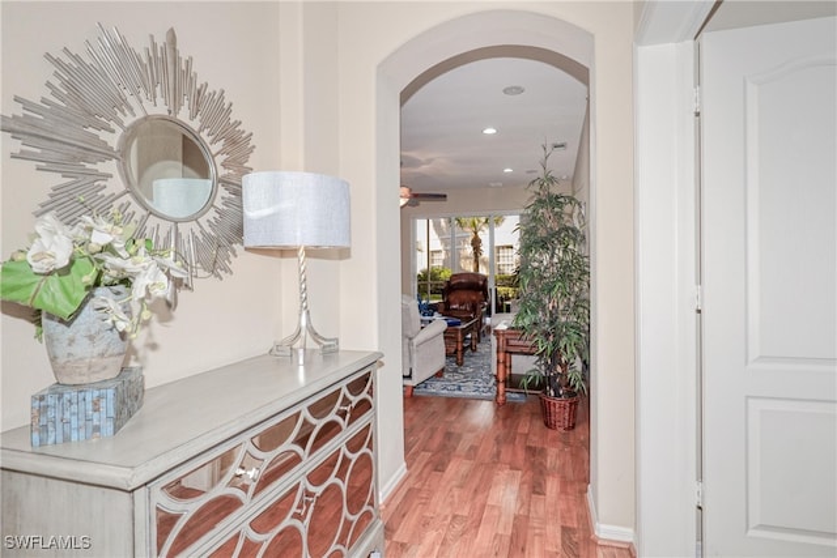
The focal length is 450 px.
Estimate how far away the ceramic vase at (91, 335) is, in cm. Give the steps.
Opposite edges: (96, 288), (96, 382)
Physical size ≈ 20.5 cm
Apparent size = 382 − 288 = 94 px
Distance = focal length × physical size / apparent size = 450 × 20.5 / 94 = 98.1 cm
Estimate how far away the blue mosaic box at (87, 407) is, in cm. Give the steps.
Opposite edges: (29, 423), (144, 397)
Physical size ≈ 24.4 cm
Apparent size = √((144 − 29)² + (423 − 397)²) = 118 px
Distance = focal length × physical size / apparent size = 450 × 24.4 / 118 = 93.1 cm
